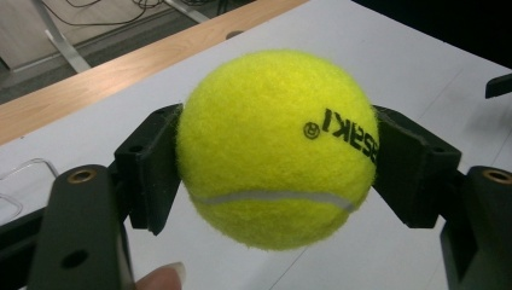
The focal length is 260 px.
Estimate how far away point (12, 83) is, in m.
1.392
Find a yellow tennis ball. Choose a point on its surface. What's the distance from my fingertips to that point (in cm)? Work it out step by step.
Where the fingertips would meet: at (267, 133), depth: about 10.8 cm
Yellow tennis ball: at (278, 144), depth: about 7.5 cm
Ahead = object depth - fingertip depth = 7.5 - 10.8 = -3.3 cm
Right of the fingertips: about 0.2 cm
Down from the fingertips: about 0.4 cm
Straight-line distance = sqrt(ahead^2 + right^2 + down^2) = sqrt((-3.3)^2 + 0.2^2 + 0.4^2) = 3.3 cm
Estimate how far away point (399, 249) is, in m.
0.238
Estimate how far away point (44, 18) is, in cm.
146.7
